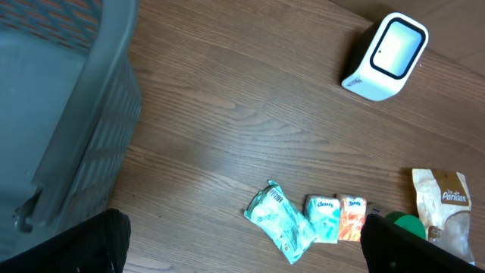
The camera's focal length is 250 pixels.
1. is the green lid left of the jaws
no
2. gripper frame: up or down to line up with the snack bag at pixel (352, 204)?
down
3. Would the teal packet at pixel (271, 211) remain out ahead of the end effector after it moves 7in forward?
yes
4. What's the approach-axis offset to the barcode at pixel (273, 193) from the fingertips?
10.1in
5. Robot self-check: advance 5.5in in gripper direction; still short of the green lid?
yes
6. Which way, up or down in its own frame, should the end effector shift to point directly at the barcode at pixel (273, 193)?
down
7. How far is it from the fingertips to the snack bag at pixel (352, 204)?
15.5in
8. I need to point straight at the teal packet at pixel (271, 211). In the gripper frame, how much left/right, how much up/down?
right: 1.9in; down: 8.6in
